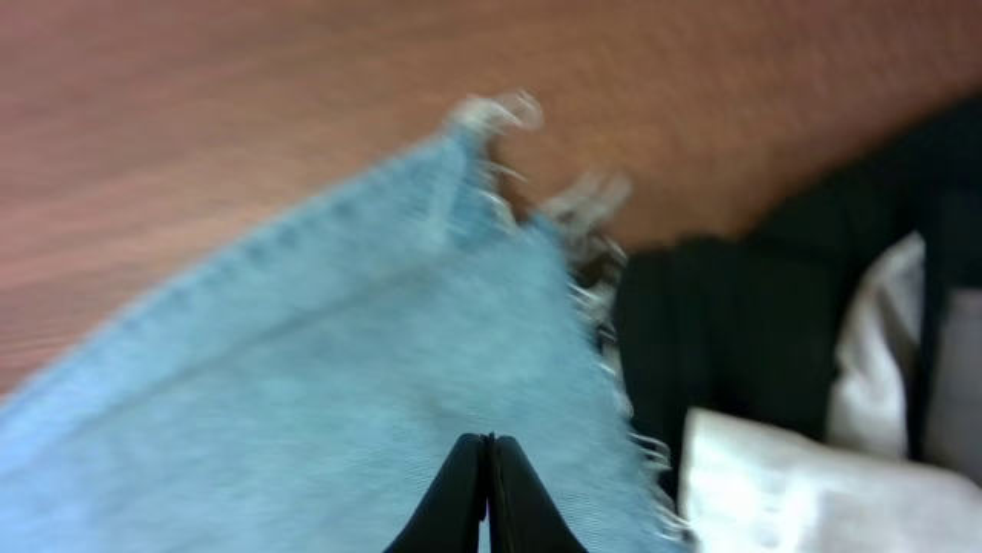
(1) Distance of the white garment located at x=881, y=327 from the lens? Measure in mm.
Solution: The white garment located at x=881, y=327 is at a depth of 119 millimetres.
(2) What's the lateral misalignment of the white garment located at x=881, y=327 relative to the jaws? Measure in mm.
Solution: Relative to the jaws, the side-to-side position of the white garment located at x=881, y=327 is 96 millimetres to the right.
(3) Relative to where the hand is now, is the denim located at x=243, y=424 left or right?
Solution: The lateral correction needed for the denim located at x=243, y=424 is to the left.
(4) What's the distance from my viewpoint to the denim located at x=243, y=424? Measure in mm.
Solution: Seen from the camera, the denim located at x=243, y=424 lies at a depth of 193 millimetres.
(5) Seen from my wrist camera, is the white garment located at x=881, y=327 above or below my line, and how far? Measure in mm.
Solution: For the arm to point straight at the white garment located at x=881, y=327, its up/down shift in the gripper's own frame is 10 millimetres up.
